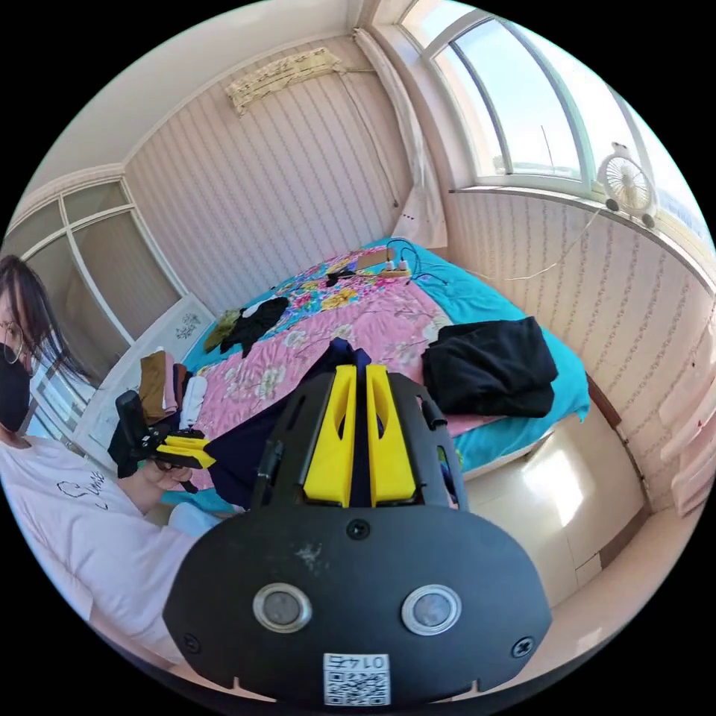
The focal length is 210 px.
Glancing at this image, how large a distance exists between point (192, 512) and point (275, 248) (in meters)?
2.126

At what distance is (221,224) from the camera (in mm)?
1521

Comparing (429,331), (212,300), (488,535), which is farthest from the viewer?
(212,300)

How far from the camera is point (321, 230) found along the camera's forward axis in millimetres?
1747

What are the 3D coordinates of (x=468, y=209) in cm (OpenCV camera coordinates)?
(86.5, -118.3, 120.3)

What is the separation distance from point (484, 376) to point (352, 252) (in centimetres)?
175.9

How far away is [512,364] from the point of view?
397 millimetres

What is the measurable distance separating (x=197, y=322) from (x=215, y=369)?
1.166m

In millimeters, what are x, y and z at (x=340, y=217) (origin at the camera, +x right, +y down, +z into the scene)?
(-138, -1379, 1679)

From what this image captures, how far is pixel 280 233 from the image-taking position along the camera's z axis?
170.0 cm

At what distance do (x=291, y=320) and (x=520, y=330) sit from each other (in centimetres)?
114.3

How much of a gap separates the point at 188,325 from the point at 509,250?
2.813 metres

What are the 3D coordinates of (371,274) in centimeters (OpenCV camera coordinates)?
(10.5, -57.6, 125.4)

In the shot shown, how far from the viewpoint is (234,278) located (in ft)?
6.283

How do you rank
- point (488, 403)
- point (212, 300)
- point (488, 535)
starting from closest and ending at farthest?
point (488, 535) → point (488, 403) → point (212, 300)

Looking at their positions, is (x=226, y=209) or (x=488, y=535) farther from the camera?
(x=226, y=209)

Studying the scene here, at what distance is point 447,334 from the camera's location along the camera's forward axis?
570 millimetres

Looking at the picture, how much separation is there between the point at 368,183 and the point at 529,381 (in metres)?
2.046

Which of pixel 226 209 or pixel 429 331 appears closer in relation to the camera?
pixel 429 331

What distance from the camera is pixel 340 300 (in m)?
1.148

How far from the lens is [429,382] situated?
50.7cm

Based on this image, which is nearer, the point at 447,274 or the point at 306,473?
the point at 306,473

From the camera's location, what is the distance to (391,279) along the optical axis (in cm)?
109.8
